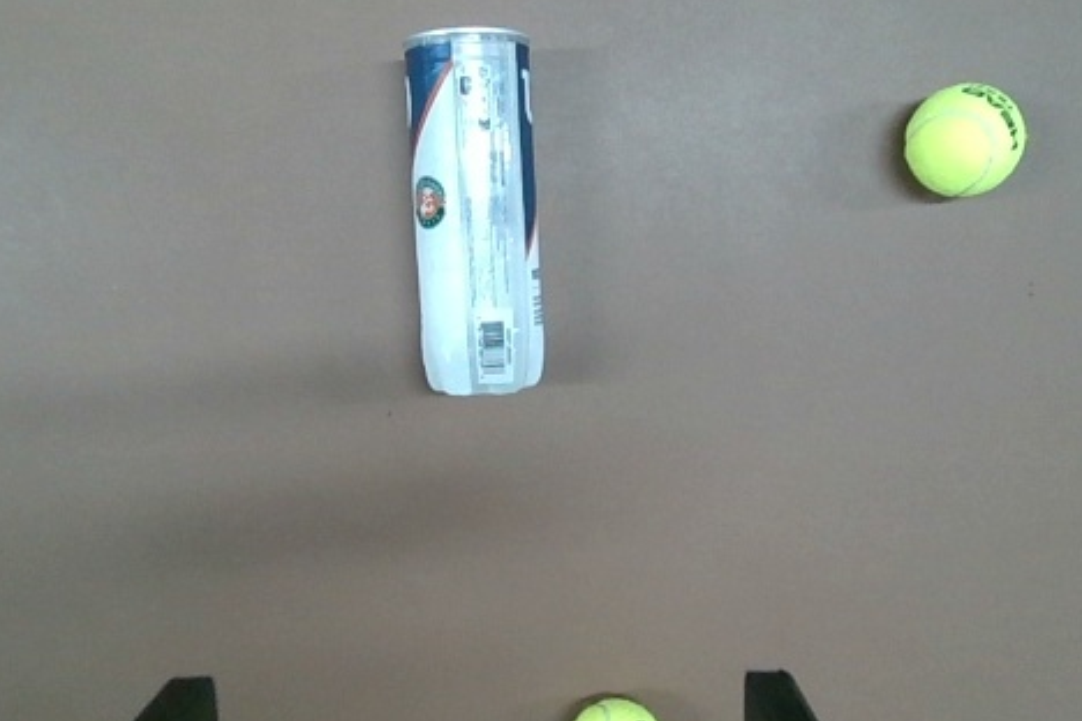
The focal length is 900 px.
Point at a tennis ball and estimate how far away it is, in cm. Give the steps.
Location: (965, 132)
Endpoints: (965, 84), (965, 195)
Apparent size = 195 - 84 = 111 px
True size ~ 6.4 cm
Depth = focal length * true size / apparent size = 900 * 6.4 / 111 = 51.9 cm
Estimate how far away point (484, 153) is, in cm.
51.6
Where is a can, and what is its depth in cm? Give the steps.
Location: (472, 183)
Endpoints: (464, 29), (484, 394)
Apparent size = sqrt((484 - 464)**2 + (394 - 29)**2) = 366 px
True size ~ 21.2 cm
Depth = focal length * true size / apparent size = 900 * 21.2 / 366 = 52.1 cm
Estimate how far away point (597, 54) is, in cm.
56.2
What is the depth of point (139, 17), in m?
0.561
